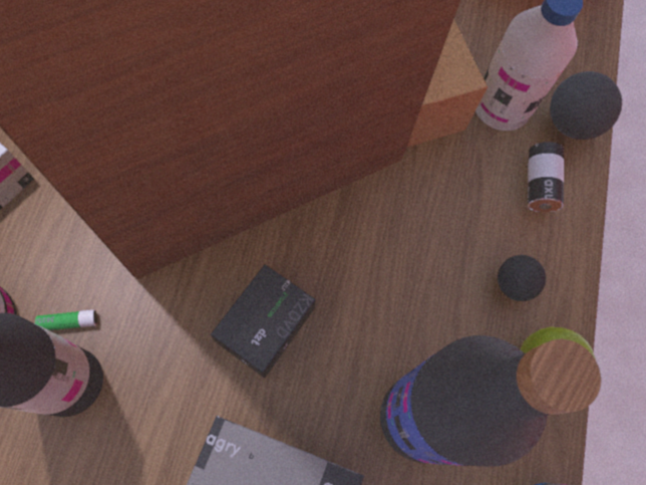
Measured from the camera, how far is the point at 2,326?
387 millimetres

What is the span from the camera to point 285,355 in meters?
0.554

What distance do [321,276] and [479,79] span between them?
0.233m

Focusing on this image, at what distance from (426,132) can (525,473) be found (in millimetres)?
326

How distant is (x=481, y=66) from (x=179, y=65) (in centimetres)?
42.8

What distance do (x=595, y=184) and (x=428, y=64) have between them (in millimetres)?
264

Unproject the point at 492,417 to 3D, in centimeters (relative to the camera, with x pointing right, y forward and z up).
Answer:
(8.7, 31.7, -9.0)

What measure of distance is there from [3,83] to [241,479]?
1.006ft

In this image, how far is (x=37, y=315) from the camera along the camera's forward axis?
0.545 metres

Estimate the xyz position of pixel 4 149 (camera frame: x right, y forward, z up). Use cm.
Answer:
(-27.8, 54.0, 8.2)

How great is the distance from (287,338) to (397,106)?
213mm

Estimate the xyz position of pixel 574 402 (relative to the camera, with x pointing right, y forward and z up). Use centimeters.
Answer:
(10.4, 25.4, -6.6)

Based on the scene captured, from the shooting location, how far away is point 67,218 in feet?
1.925

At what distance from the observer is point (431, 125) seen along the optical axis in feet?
1.960

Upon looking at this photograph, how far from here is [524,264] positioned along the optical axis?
0.548 metres

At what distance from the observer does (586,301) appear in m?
0.583

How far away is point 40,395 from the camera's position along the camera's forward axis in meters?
0.429

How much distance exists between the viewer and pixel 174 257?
0.565 metres
